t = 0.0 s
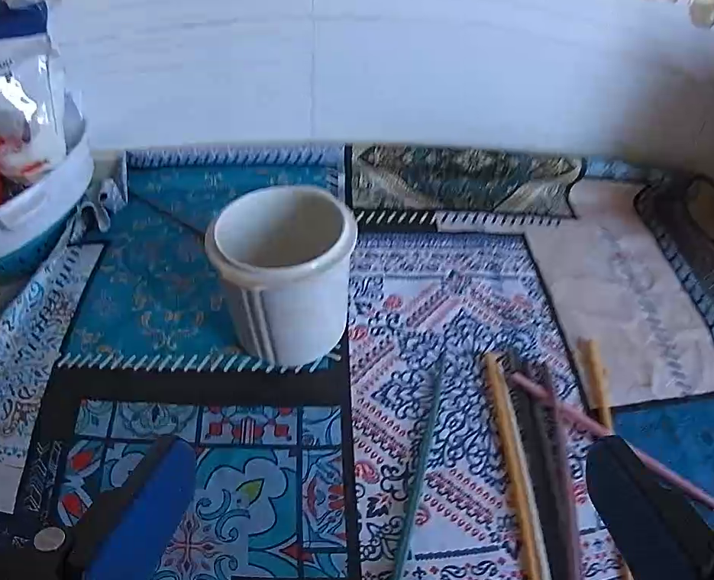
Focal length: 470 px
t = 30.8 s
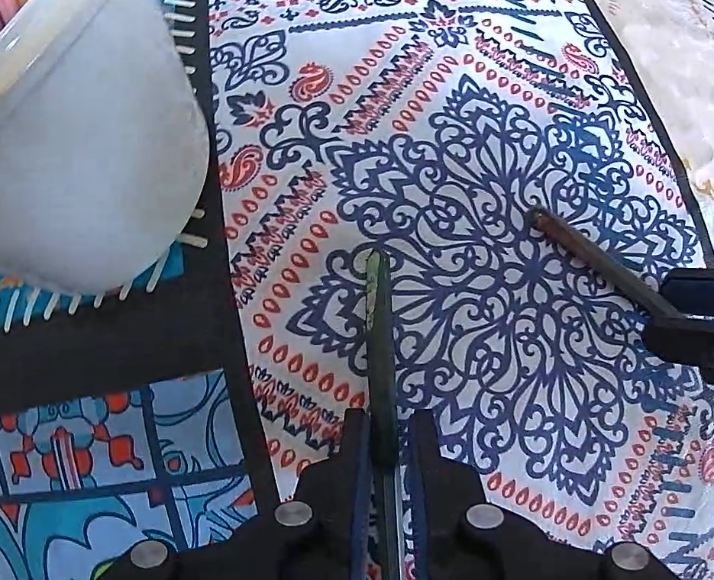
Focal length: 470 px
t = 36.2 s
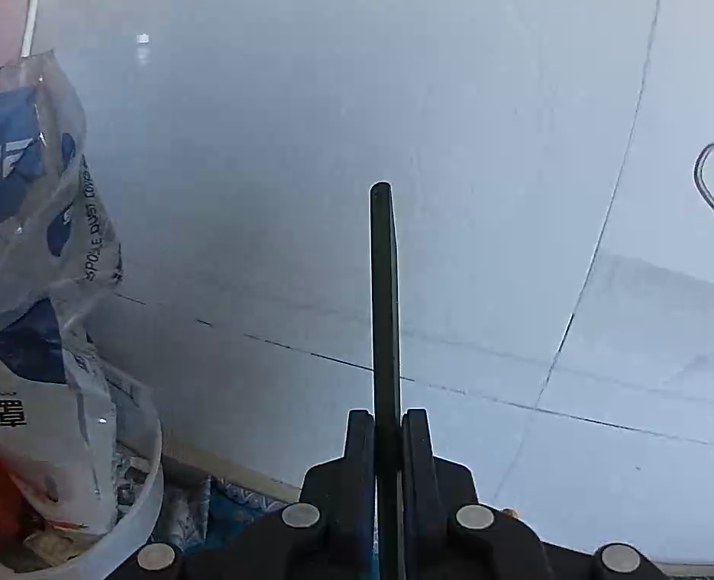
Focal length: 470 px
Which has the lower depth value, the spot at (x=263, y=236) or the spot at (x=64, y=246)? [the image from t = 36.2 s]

The spot at (x=64, y=246).

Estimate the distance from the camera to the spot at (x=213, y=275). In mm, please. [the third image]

258 mm.

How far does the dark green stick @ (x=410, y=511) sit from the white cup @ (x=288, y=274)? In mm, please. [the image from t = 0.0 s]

155 mm.

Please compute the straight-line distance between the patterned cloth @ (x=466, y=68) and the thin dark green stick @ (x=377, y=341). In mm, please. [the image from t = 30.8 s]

106 mm.

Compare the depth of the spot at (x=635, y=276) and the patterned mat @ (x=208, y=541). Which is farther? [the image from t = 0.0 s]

The spot at (x=635, y=276).

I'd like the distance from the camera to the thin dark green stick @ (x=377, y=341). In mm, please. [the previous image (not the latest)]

132 mm.

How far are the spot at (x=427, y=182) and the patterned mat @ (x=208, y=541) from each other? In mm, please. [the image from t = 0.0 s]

385 mm.

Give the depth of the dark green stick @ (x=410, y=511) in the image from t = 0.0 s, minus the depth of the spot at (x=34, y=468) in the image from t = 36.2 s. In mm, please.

70 mm.

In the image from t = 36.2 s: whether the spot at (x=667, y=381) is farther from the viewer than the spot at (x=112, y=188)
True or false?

False.

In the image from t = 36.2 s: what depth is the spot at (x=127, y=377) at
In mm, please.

282 mm.

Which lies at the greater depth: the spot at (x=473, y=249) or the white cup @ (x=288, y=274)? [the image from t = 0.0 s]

The spot at (x=473, y=249).

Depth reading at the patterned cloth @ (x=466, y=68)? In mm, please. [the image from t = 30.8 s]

157 mm.

